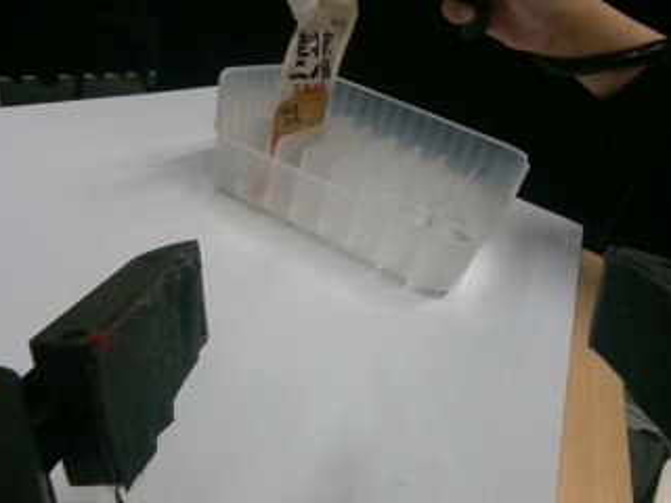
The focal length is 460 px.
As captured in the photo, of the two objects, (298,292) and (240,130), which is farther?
(240,130)

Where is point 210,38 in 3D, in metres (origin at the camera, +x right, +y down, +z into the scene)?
(-0.382, -0.654, 1.411)

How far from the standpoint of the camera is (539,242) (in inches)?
18.22

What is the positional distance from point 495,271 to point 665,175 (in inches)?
6.42

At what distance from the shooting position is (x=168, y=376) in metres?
0.079

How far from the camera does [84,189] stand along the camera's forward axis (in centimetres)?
33.3

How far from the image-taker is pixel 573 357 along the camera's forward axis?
13.22 inches

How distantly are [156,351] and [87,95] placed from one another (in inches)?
96.56

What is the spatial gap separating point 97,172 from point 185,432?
242 millimetres

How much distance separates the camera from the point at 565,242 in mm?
480

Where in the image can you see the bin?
(374, 200)

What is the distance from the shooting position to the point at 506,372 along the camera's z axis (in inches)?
11.00

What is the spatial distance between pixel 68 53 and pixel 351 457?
2.498 metres

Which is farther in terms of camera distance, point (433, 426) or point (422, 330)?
point (422, 330)

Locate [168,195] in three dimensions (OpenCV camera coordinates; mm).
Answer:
(-127, -43, 355)

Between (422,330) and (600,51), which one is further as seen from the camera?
(600,51)

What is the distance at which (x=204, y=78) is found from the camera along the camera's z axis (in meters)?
1.483

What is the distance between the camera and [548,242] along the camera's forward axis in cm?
46.9
